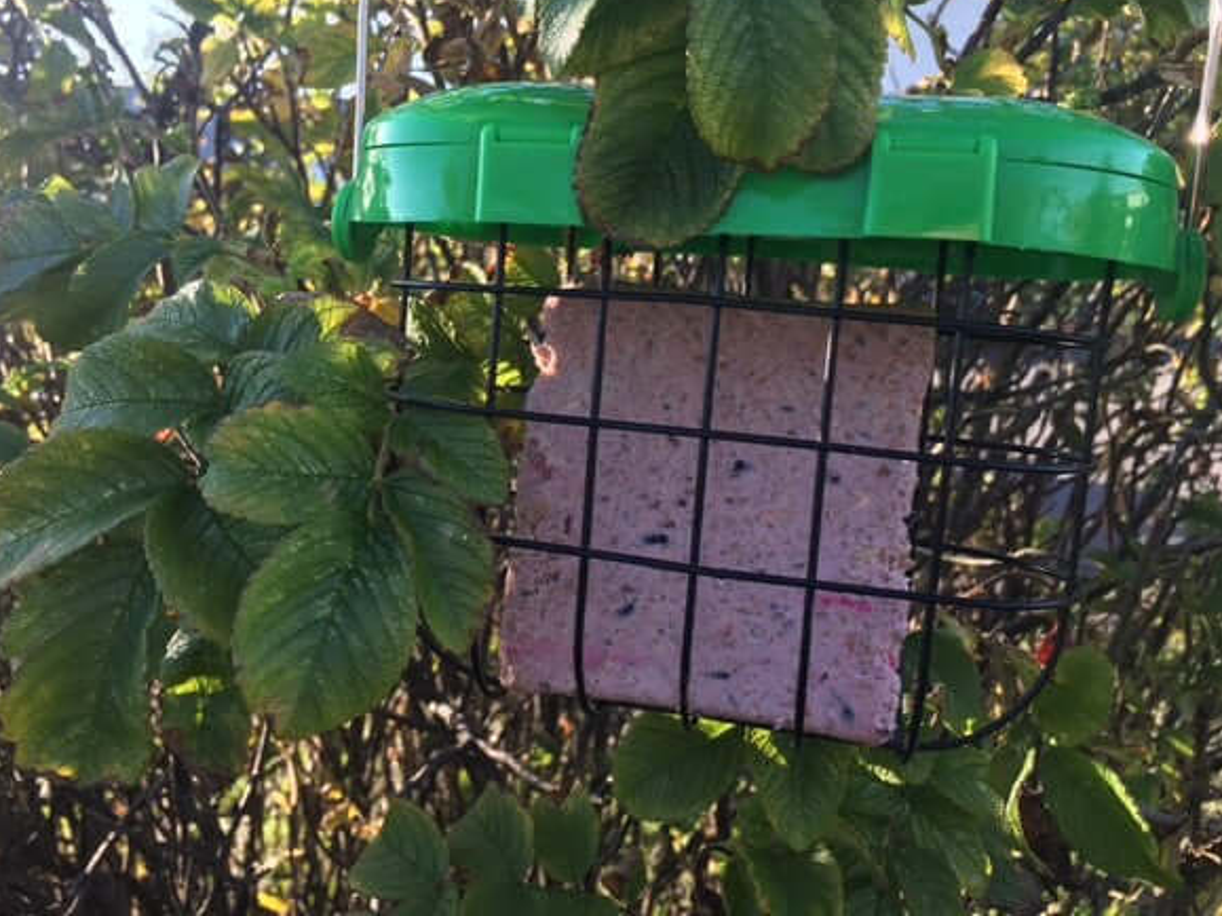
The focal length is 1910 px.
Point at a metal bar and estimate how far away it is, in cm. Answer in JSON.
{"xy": [781, 304], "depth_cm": 42.1}
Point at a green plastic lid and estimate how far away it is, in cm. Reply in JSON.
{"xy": [872, 205], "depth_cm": 39.0}
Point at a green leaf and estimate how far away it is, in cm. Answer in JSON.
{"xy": [83, 668], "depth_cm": 41.9}
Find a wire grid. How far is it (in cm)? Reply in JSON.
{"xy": [931, 454], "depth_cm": 47.9}
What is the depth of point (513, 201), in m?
0.409
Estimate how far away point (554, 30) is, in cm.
39.0
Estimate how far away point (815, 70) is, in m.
0.381
